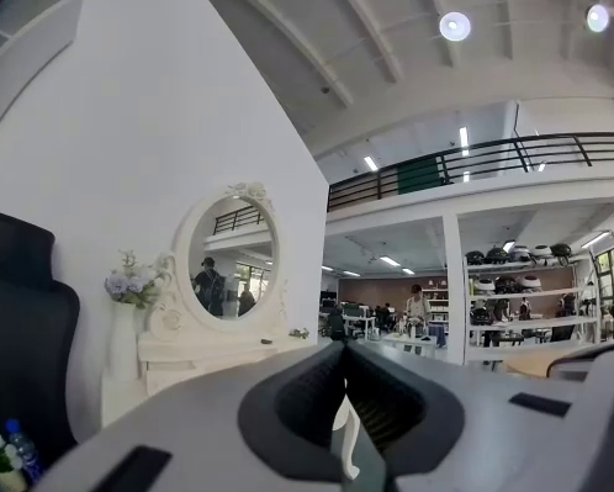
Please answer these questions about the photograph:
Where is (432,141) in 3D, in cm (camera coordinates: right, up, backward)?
(314.5, 280.7, -381.3)

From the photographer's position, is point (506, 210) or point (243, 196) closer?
point (243, 196)

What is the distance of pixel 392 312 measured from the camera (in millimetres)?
5758

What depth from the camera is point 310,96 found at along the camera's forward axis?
12.684ft

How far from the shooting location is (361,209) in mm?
3173

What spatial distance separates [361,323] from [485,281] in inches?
177.25

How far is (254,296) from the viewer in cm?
90.8

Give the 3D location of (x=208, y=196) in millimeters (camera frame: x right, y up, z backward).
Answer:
(-410, 203, -741)

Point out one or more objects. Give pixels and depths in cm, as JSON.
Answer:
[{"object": "table", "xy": [181, 359], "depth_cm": 48.4}]

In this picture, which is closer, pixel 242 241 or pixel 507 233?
pixel 242 241

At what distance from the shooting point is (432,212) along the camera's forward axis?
2352 millimetres

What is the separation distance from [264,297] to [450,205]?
8.936 feet

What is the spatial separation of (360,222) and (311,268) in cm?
221.1

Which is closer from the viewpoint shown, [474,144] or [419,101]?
[474,144]

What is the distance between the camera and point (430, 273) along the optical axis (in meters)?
5.363

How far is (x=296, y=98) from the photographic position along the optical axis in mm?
3940

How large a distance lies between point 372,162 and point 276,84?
3.291m

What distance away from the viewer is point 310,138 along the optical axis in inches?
189.07
